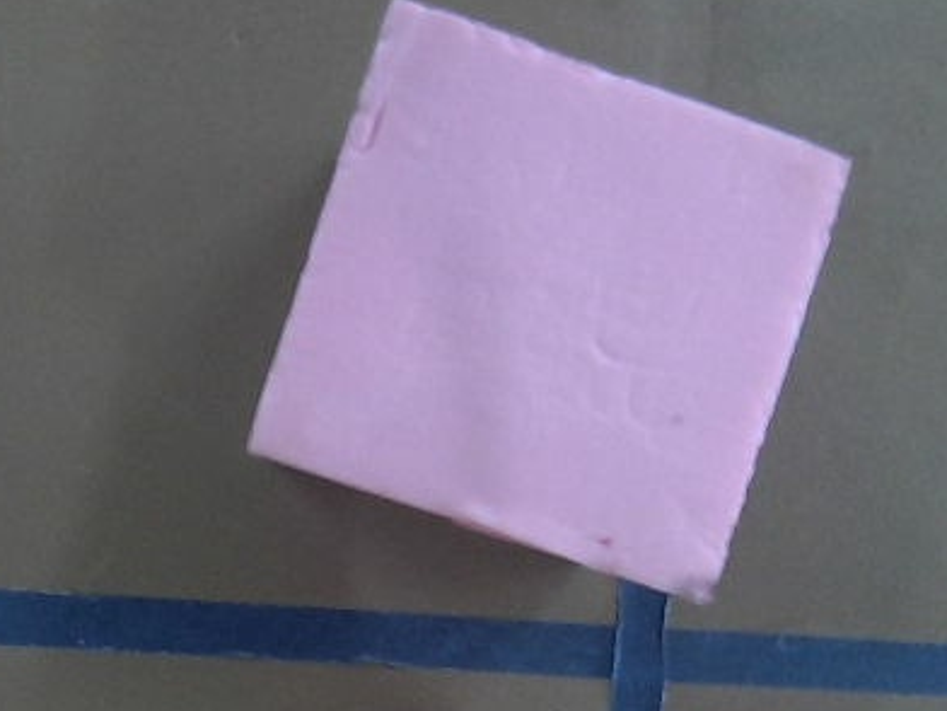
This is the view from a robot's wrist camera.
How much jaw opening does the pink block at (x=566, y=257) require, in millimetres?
61 mm
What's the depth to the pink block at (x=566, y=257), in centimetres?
14 cm
